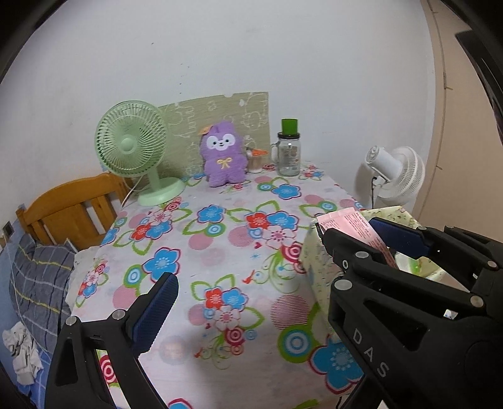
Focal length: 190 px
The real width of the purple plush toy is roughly 126 mm.
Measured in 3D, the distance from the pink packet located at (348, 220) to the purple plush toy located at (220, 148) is 509 mm.
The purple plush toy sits 560 mm from the camera.
